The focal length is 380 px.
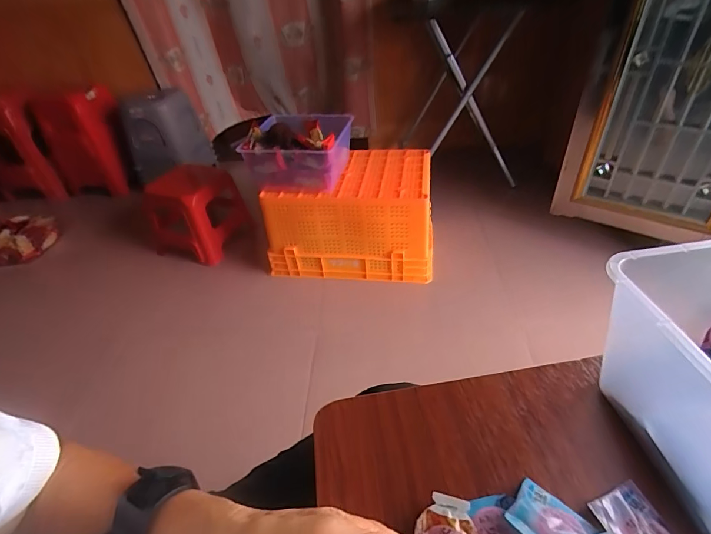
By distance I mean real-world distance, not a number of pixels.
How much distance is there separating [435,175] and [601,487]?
1399 mm

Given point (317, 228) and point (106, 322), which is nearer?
point (317, 228)

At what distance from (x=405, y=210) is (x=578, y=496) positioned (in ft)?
2.912

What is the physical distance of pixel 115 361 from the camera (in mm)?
1887

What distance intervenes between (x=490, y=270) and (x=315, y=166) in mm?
700

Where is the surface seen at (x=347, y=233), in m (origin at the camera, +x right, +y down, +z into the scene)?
(-0.025, -0.105, 1.212)

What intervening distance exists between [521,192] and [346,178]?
82.1 centimetres

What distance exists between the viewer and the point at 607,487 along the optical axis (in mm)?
313

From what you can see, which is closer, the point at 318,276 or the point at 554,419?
the point at 554,419

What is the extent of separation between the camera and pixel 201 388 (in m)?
1.823

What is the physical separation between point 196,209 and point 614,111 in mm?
1355

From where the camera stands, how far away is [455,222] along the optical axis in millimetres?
1463

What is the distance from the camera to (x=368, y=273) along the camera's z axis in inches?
50.21

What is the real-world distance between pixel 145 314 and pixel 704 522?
6.723 ft

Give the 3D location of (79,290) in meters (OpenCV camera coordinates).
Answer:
(-1.348, 0.117, 1.870)

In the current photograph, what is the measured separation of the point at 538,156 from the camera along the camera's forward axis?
157.0 cm

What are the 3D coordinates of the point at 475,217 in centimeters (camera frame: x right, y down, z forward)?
(45.8, -18.8, 146.4)

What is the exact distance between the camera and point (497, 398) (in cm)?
37.5

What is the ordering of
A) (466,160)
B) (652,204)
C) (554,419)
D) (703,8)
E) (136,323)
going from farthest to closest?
(136,323) → (466,160) → (652,204) → (703,8) → (554,419)

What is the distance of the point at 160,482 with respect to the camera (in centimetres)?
24.8

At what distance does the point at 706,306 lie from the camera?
0.351m

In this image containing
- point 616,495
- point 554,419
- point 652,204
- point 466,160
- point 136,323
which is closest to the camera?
point 616,495

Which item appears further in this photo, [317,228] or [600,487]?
[317,228]
